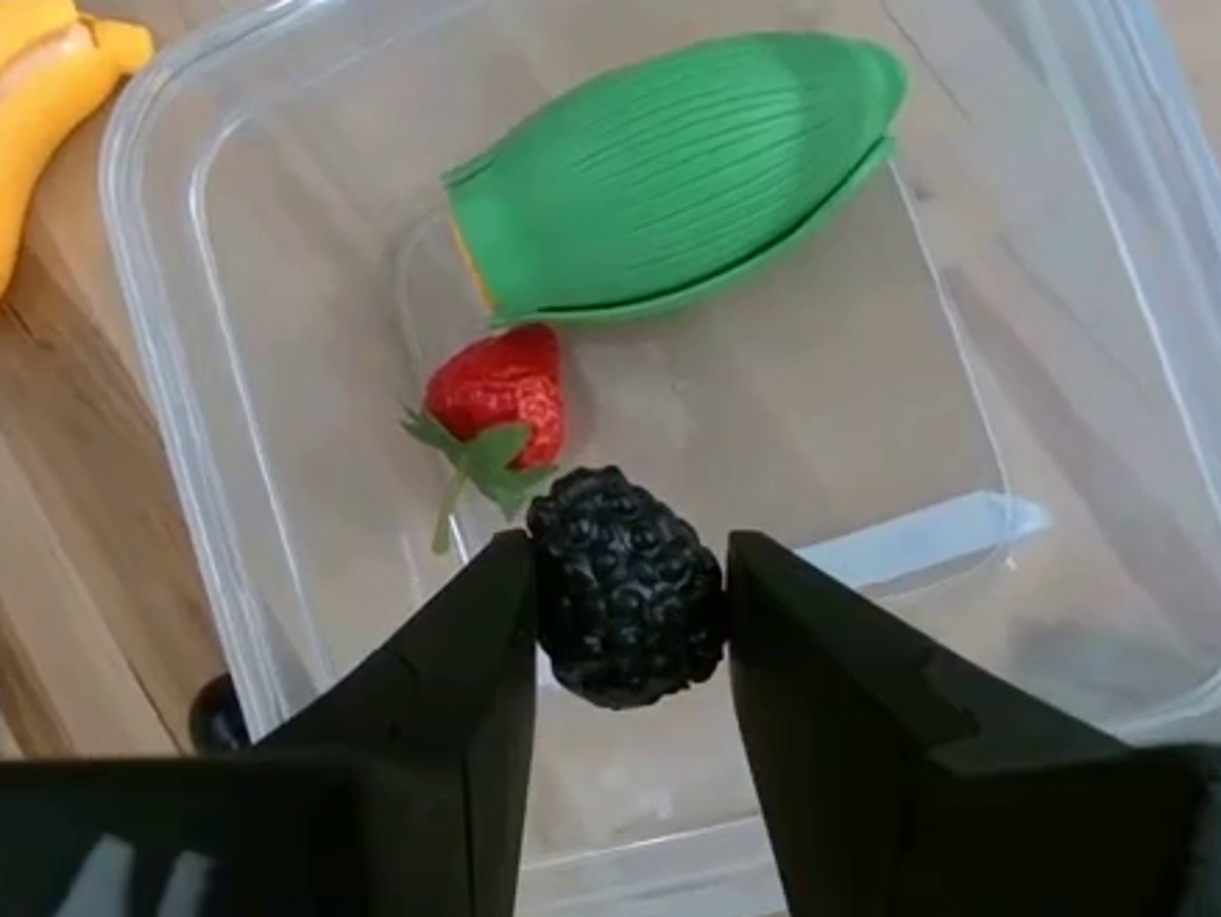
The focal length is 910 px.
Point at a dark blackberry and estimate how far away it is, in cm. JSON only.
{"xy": [625, 589], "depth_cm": 9.7}
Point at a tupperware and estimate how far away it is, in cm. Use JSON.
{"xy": [1163, 388], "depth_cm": 18.3}
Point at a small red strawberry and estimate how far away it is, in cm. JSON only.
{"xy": [500, 399], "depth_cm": 18.4}
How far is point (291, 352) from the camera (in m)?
0.229
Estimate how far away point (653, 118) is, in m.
0.164
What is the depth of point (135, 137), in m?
0.164
